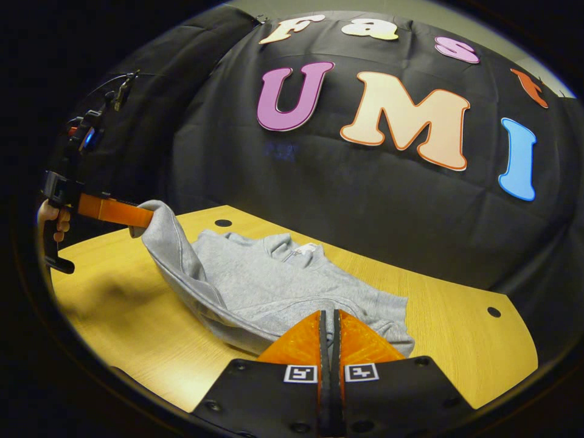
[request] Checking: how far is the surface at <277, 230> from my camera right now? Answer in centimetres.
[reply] 65.7 cm
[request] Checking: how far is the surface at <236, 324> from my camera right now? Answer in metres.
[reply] 0.161 m
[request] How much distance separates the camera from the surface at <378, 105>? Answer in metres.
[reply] 0.426 m
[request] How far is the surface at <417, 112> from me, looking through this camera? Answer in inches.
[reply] 14.9 in
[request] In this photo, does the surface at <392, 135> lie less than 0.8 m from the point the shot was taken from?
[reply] Yes
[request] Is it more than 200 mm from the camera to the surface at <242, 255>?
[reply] Yes
